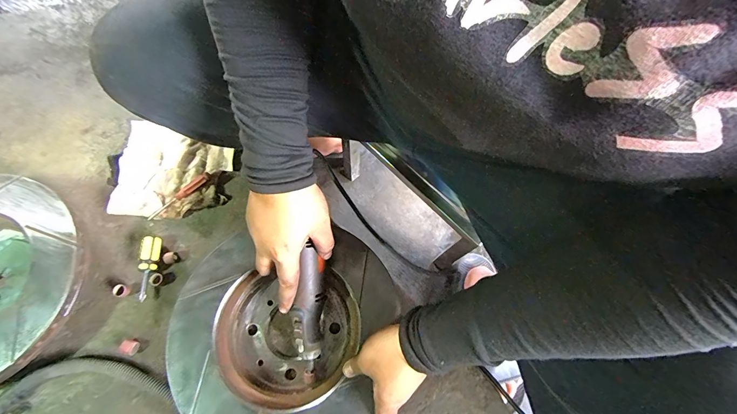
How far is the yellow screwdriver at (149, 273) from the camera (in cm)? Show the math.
Edge pixels: (144, 236), (145, 299)
True size across the line of sight ≈ 8.0 cm
Size in pixels = √((145 − 144)² + (299 − 236)²) = 63 px
Focal length ≈ 330 px
Depth = focal length × true size ÷ size in pixels = 330 × 8.0 ÷ 63 = 41.9 cm
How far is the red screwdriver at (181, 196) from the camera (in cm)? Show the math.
Edge pixels: (147, 219), (209, 174)
True size across the line of sight ≈ 10.4 cm
Size in pixels = √((209 − 147)² + (219 − 174)²) = 77 px
Depth = focal length × true size ÷ size in pixels = 330 × 10.4 ÷ 77 = 44.6 cm
